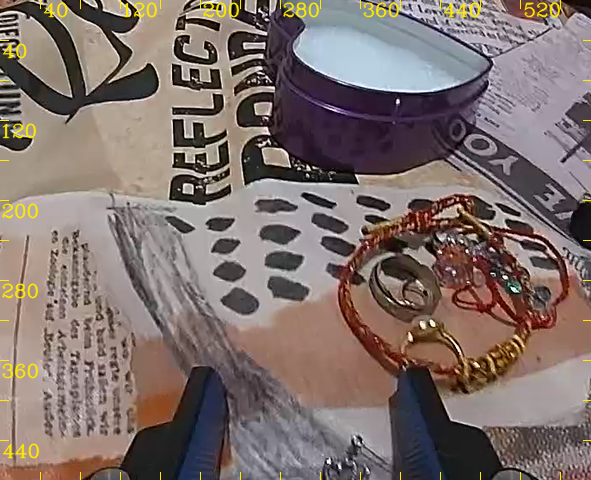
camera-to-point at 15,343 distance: 13.4 cm
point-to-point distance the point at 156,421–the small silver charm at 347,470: 4.9 cm
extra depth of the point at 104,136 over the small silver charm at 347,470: 9.3 cm
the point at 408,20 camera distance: 23.7 cm
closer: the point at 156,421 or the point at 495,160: the point at 156,421
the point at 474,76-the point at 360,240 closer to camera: the point at 360,240
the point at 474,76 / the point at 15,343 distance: 20.6 cm
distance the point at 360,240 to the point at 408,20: 13.1 cm
